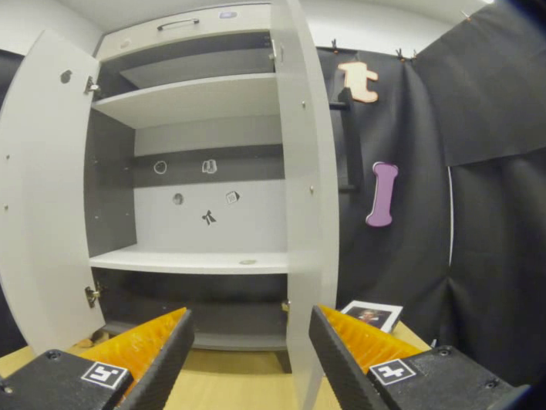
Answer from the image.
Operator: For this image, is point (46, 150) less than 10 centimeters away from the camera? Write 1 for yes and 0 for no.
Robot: 0
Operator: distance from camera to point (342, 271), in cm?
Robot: 91.9 centimeters
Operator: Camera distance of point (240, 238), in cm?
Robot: 72.9 centimeters
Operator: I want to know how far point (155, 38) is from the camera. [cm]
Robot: 42.3 centimeters
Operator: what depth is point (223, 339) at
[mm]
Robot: 501 millimeters
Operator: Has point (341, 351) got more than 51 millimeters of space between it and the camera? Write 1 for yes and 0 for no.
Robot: 1
